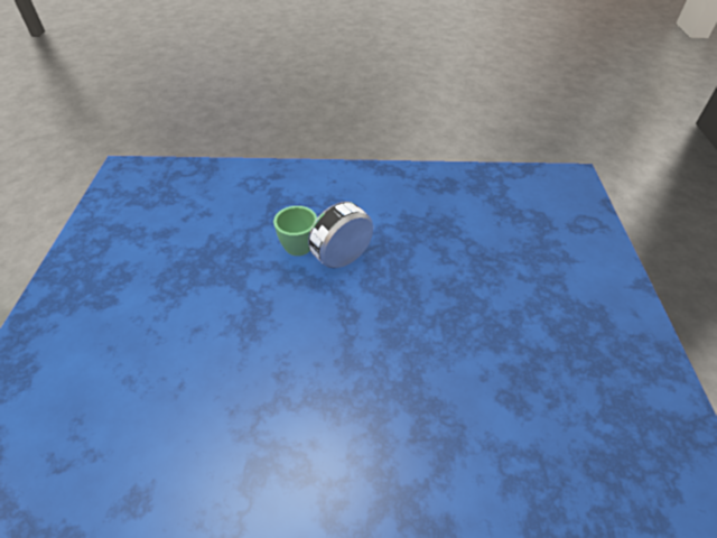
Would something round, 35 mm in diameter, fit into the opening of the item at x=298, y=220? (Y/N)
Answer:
Y
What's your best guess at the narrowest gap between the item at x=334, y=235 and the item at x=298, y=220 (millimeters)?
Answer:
10 mm
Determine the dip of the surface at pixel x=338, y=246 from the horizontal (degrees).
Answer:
90 degrees
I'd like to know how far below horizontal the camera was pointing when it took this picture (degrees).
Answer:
48 degrees
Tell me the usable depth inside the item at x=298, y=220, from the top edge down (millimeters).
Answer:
46 mm
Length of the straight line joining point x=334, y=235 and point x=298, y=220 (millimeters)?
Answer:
101 mm
